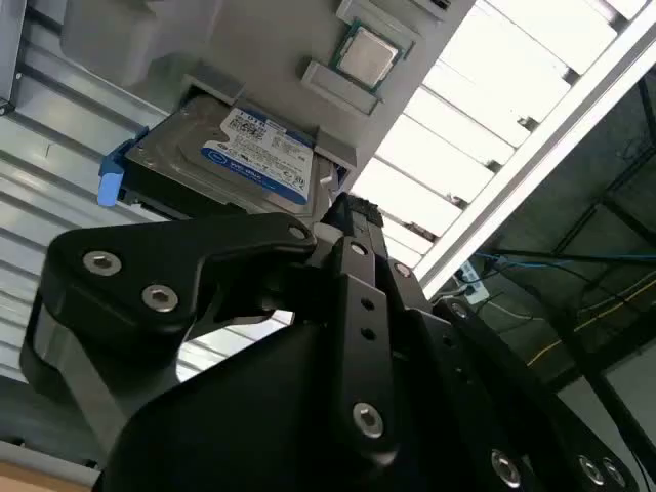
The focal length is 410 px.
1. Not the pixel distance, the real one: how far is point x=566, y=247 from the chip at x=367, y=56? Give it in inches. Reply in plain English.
distance from point x=566, y=247 to the chip at x=367, y=56 is roughly 51.5 in
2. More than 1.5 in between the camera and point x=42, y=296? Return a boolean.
true
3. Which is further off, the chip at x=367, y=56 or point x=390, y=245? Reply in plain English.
Looking at the chip at x=367, y=56 and point x=390, y=245, the one further back is point x=390, y=245.
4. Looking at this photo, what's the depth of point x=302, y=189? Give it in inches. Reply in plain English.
Looking through the camera, point x=302, y=189 is about 8.9 in away.
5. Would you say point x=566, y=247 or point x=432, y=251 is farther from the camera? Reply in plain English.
Comparing how far point x=566, y=247 and point x=432, y=251 are from the camera, the farther is point x=566, y=247.
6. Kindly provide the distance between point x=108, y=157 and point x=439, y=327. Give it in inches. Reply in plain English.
distance from point x=108, y=157 to point x=439, y=327 is roughly 5.9 in
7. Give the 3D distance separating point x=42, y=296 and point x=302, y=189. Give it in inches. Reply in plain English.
The segment joining point x=42, y=296 and point x=302, y=189 has a length of 6.5 in.
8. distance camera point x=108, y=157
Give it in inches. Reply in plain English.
Point x=108, y=157 appears at a camera distance of 6.6 in.
